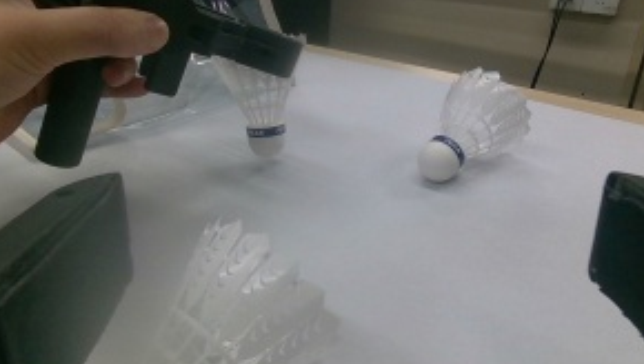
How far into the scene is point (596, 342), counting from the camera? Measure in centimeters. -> 19.2
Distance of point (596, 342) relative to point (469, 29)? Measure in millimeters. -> 1439
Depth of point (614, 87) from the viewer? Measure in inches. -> 51.4
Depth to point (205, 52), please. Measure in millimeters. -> 240
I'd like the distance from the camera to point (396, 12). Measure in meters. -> 1.615
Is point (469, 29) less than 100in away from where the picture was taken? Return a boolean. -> true
